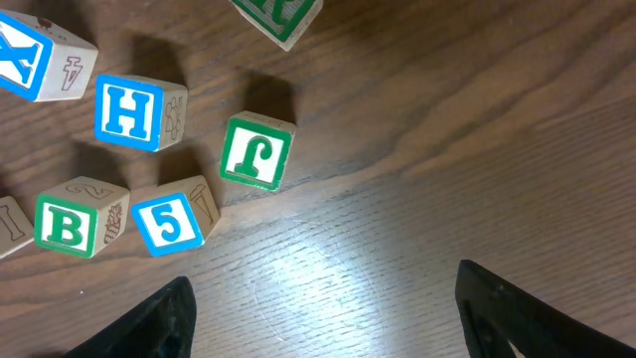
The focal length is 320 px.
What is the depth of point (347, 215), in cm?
19.3
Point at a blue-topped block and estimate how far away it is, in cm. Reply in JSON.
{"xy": [140, 102], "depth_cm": 14.4}
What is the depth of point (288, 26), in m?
0.135
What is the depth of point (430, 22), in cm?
16.2
